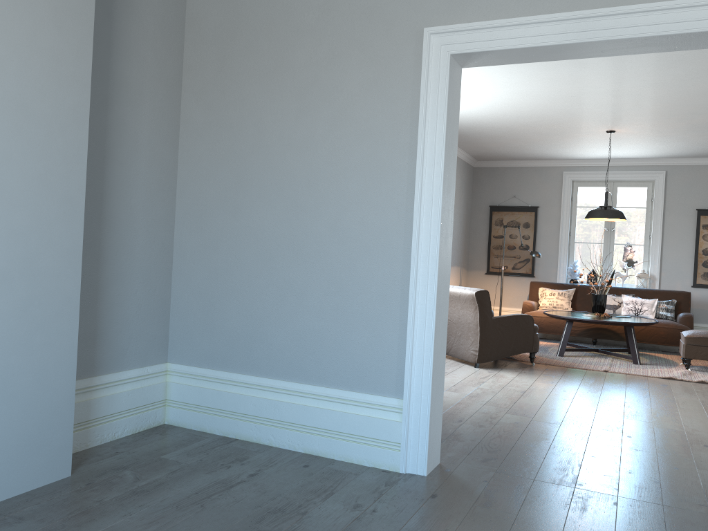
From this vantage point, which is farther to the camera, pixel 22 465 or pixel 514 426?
pixel 514 426

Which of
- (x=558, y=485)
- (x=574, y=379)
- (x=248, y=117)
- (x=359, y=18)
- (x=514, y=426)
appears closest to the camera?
(x=558, y=485)

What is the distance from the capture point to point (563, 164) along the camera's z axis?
9639 mm

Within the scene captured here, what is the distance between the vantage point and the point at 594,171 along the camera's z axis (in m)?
9.46

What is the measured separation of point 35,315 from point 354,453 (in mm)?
1638

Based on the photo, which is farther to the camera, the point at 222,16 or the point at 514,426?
the point at 514,426

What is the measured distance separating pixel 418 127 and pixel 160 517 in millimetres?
2072

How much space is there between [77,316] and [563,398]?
3.77 m

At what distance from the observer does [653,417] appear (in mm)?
4468

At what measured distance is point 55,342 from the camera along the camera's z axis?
2651 millimetres

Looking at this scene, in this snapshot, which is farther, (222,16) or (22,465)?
(222,16)

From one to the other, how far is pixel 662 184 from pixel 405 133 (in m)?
7.35

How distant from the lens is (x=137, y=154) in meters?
3.40

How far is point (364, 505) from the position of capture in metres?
2.62

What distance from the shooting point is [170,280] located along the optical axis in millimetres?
3691

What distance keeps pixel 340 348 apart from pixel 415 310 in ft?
1.57

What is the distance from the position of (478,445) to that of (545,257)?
6708 millimetres

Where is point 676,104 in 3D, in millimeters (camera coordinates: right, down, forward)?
(3210, -1560, 6103)

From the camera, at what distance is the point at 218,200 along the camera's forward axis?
141 inches

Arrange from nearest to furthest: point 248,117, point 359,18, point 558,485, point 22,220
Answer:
point 22,220 → point 558,485 → point 359,18 → point 248,117

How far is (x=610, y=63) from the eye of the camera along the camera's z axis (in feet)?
16.4

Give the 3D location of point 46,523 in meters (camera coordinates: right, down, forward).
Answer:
(-1.15, 0.98, 2.29)

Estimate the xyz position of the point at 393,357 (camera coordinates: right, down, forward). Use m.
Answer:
(0.20, 0.49, 3.10)
